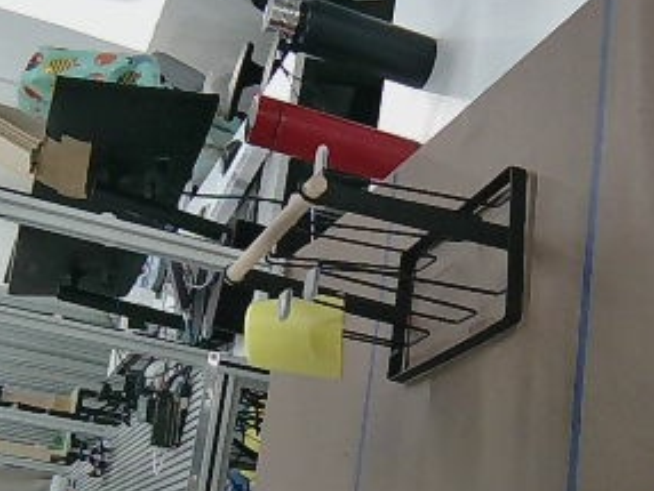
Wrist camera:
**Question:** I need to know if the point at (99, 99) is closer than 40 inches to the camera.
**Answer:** no

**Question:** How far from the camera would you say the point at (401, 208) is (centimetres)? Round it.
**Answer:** 80 centimetres

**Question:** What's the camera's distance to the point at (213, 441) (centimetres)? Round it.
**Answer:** 192 centimetres

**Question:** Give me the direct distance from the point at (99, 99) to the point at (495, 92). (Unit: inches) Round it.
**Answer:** 52 inches

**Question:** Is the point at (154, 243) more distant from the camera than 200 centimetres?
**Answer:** no

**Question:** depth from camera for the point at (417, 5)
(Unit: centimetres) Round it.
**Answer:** 156 centimetres

